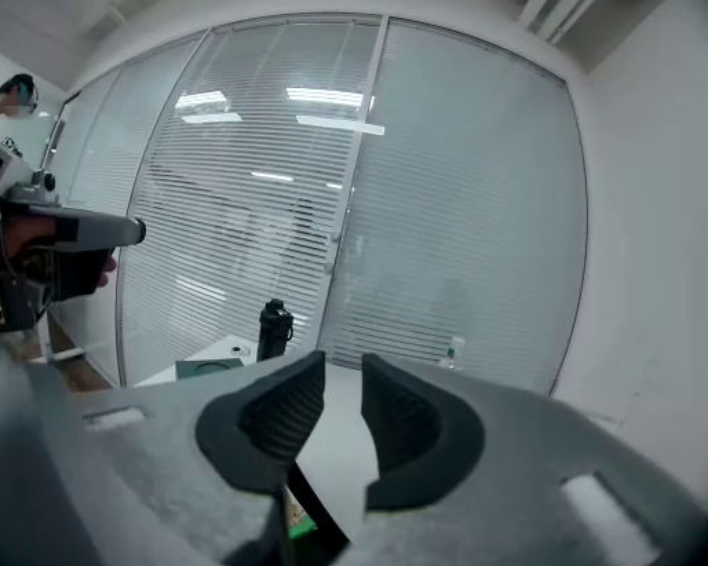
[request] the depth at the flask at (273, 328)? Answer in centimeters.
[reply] 49.8 cm
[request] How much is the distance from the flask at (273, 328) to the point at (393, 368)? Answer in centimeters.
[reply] 46.2 cm
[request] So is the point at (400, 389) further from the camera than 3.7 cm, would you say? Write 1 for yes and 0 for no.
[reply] 1
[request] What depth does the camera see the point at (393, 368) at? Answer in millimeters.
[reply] 97 mm
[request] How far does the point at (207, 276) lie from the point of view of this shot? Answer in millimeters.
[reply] 716 mm
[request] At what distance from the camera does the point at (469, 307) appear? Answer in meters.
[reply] 0.705 m
